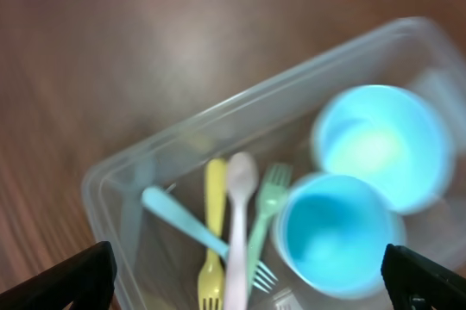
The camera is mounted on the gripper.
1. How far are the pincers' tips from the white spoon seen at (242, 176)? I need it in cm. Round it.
Distance is 21 cm.
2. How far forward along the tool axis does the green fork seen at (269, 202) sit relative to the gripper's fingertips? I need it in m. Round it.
The green fork seen at (269, 202) is 0.17 m ahead.
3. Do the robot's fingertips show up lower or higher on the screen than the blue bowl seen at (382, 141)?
The robot's fingertips are lower in the image.
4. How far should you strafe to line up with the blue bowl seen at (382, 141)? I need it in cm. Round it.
About 13 cm to the right, I think.
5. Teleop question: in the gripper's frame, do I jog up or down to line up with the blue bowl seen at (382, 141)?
For pointing at the blue bowl seen at (382, 141), the required vertical shift in the gripper frame is down.
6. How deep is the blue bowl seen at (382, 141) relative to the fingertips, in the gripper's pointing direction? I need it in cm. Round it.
Still 20 cm.
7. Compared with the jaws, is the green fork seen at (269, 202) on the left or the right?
Right, that's it.
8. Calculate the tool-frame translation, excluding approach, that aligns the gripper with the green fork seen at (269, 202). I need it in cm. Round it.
The sideways and vertical offset from the gripper's axis to the green fork seen at (269, 202) is 1 cm to the right and 10 cm down.
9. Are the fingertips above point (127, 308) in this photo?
Yes.
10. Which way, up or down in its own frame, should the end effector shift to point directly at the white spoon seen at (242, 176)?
In the tool frame, pointing straight at the white spoon seen at (242, 176) requires the gripper to move down.
